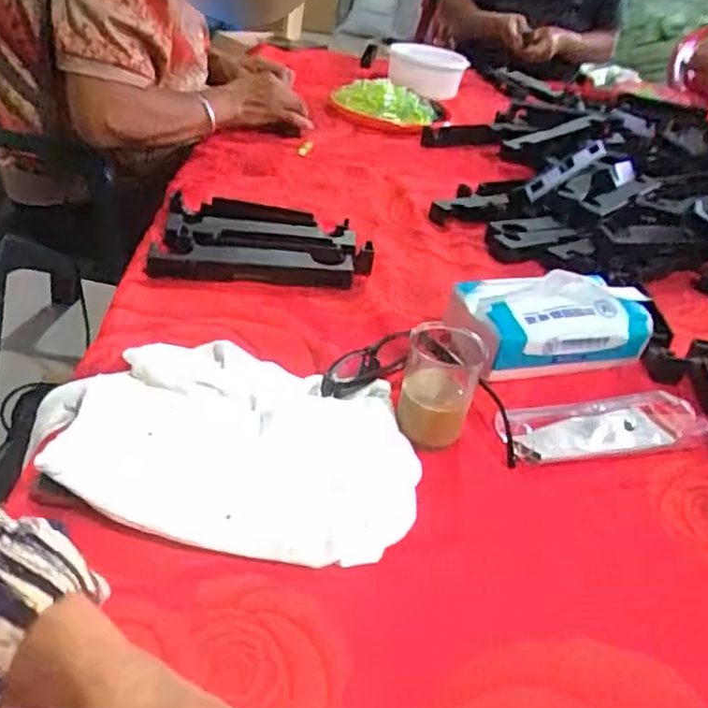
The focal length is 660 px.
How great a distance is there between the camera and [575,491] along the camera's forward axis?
1.476 ft

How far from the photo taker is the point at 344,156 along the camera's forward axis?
0.950 metres

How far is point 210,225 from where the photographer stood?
0.675m

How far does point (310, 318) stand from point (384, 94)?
629mm

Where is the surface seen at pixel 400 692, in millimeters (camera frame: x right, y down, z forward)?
(23, 166, 322)

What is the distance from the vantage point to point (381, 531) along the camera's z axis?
0.391 m

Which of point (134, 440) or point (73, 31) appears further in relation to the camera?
point (73, 31)

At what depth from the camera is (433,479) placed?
444 mm

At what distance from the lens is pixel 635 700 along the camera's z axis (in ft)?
1.097

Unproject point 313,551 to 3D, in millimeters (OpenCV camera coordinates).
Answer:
(-23, 112, 374)

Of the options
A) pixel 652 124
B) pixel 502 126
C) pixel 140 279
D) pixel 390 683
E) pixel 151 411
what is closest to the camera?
pixel 390 683

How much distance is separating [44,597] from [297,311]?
1.249ft

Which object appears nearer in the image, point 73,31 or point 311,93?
point 73,31

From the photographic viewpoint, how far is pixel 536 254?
2.400 feet

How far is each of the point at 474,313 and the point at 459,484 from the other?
0.158m

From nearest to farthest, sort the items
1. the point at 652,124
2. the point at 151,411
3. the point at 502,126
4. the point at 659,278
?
the point at 151,411, the point at 659,278, the point at 502,126, the point at 652,124

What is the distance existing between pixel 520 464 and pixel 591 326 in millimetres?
151

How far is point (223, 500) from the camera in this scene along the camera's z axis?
1.244 ft

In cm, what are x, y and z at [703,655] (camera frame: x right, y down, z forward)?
(19.1, 16.4, 35.9)

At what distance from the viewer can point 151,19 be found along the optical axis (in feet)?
2.608

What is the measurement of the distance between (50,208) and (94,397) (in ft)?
2.120

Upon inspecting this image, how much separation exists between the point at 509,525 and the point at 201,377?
231 mm

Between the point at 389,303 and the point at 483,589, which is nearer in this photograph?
the point at 483,589
